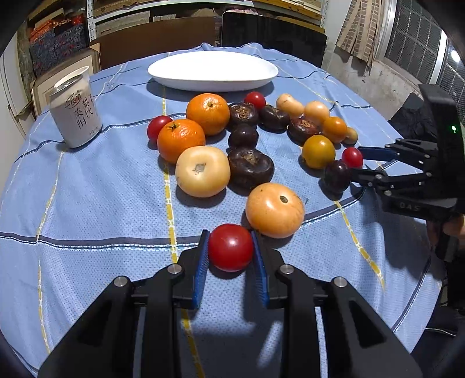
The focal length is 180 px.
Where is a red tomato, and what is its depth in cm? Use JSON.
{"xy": [231, 247], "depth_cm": 9.8}
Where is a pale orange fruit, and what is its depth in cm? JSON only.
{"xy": [275, 210], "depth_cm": 11.1}
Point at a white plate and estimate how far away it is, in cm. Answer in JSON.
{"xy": [214, 71], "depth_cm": 31.8}
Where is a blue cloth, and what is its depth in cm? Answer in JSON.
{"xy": [87, 203], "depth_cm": 13.2}
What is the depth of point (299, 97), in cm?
29.2
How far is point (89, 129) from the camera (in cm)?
16.9
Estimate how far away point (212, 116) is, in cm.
16.6
